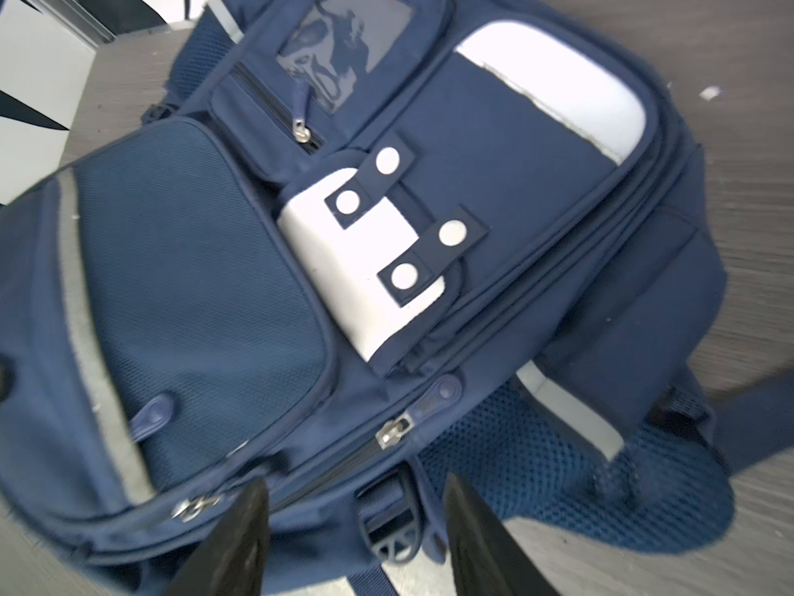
the bag at 401,220 alignment move from the gripper's centerline (millimetres; count right and down as positive):
+25, -38
horizontal and vertical fingertip correction for the rigid black plastic strap buckle at 387,501 (millimetres; positive means right and down):
+14, +74
fingertip approach offset of the bag at 401,220 (millimetres):
132
